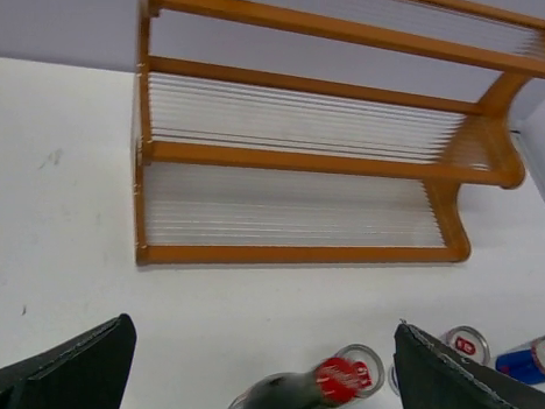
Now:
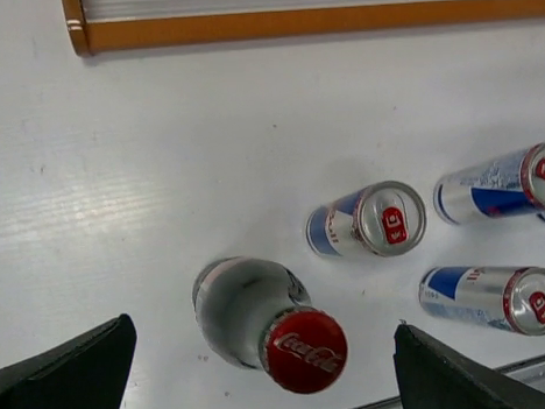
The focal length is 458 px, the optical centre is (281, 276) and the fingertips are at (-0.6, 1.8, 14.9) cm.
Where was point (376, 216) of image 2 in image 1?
[350, 367]
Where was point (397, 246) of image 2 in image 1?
[366, 390]
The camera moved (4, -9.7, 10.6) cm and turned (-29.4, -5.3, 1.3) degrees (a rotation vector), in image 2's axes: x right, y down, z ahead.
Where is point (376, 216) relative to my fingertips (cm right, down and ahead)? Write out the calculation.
Match in image 1: (350, 367)
Lens distortion: small
Without the rotation = (350, 367) rotated by (29.4, 5.3, -1.3) degrees = (397, 123)
Parallax in y = 123 - 216 = -93 px
Pixels from centre = 123 - 276 = -153 px
Depth = (focal length × move down - pixels from centre × move ahead) / parallax = (458 × (-9.7) - (-153) × 10.6) / (-93) = (-4442.6 - (-1621.8)) / (-93) = -2820.8 / (-93) = 30.3 cm
Right of the camera = (x - centre x) × depth / focal length = (376 - 281) × 30.3 / 458 = 6.3 cm
Down from the camera = (y - centre y) × depth / focal length = (216 - 276) × 30.3 / 458 = -4.0 cm
From the fingertips = (right, down, depth) - fingertips = (6.3, -4.0, 30.3) - (-0.6, 1.8, 14.9) = (6.9, -5.8, 15.4) cm
Would the fingertips close on that exact spot? no
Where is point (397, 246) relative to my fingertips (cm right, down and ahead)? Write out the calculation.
Match in image 1: (366, 390)
Lens distortion: small
Without the rotation = (366, 390) rotated by (29.4, 5.3, -1.3) degrees = (412, 147)
Parallax in y = 147 - 246 = -99 px
Pixels from centre = 147 - 276 = -129 px
Depth = (focal length × move down - pixels from centre × move ahead) / parallax = (458 × (-9.7) - (-129) × 10.6) / (-99) = (-4442.6 - (-1367.4)) / (-99) = -3075.2 / (-99) = 31.1 cm
Right of the camera = (x - centre x) × depth / focal length = (397 - 281) × 31.1 / 458 = 7.9 cm
Down from the camera = (y - centre y) × depth / focal length = (246 - 276) × 31.1 / 458 = -2.0 cm
From the fingertips = (right, down, depth) - fingertips = (7.9, -2.0, 31.1) - (-0.6, 1.8, 14.9) = (8.5, -3.8, 16.2) cm
Would the fingertips close on that exact spot? no
